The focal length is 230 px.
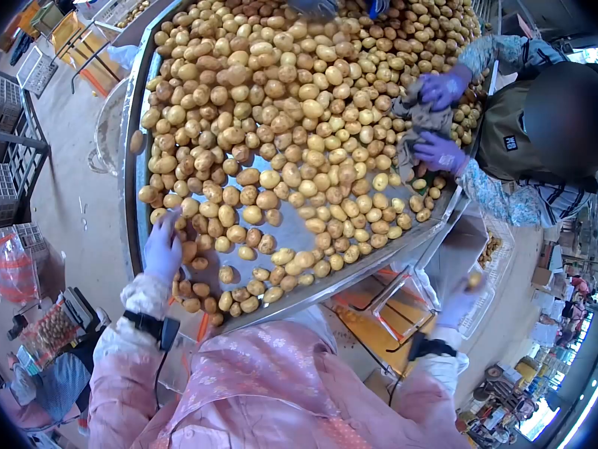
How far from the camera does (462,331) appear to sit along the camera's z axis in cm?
105.9

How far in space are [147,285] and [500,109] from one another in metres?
0.906

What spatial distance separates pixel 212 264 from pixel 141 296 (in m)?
0.236

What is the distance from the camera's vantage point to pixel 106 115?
50.3 cm

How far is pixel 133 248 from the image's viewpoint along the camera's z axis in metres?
0.439

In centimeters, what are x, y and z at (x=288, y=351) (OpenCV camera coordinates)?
(-1.6, 20.0, 32.5)

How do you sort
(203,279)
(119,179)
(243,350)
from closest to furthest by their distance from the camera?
(243,350) → (119,179) → (203,279)

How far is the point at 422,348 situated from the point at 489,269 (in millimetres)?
1239

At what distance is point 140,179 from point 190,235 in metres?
0.187

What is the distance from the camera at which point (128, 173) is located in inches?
16.36

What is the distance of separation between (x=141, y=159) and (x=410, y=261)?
0.872m

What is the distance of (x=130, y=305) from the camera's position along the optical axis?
30.5 cm

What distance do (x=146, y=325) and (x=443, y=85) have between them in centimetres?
77.2

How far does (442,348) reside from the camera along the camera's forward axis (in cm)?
36.7

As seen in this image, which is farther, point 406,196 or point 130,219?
point 406,196

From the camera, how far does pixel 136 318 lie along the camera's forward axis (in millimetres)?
298

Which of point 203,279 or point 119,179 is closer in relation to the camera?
point 119,179

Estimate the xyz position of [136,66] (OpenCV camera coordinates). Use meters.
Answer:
(-0.401, -0.386, 0.353)

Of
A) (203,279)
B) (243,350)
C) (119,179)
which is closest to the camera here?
(243,350)

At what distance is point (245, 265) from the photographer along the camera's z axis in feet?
1.894

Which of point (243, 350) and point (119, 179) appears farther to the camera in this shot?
point (119, 179)

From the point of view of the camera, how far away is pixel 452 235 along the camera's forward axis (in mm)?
986

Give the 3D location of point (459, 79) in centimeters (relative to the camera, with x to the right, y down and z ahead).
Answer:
(38.4, -34.3, 36.2)
